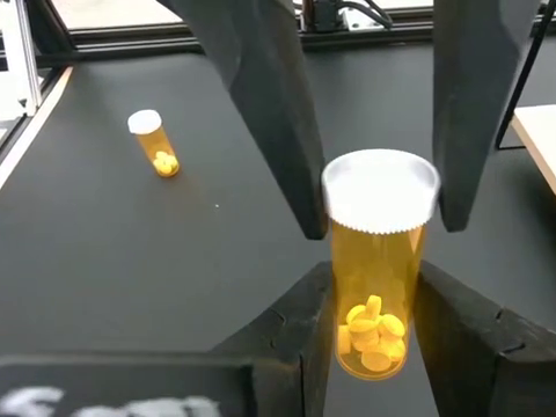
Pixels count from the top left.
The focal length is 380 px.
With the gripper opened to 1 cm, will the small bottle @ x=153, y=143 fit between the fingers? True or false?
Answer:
false
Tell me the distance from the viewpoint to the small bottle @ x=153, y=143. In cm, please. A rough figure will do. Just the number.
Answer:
34
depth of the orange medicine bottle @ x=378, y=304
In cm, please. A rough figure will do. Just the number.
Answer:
10
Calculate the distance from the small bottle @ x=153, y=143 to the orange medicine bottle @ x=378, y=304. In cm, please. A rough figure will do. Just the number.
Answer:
31
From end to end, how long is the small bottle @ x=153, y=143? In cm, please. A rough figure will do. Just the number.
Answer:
6
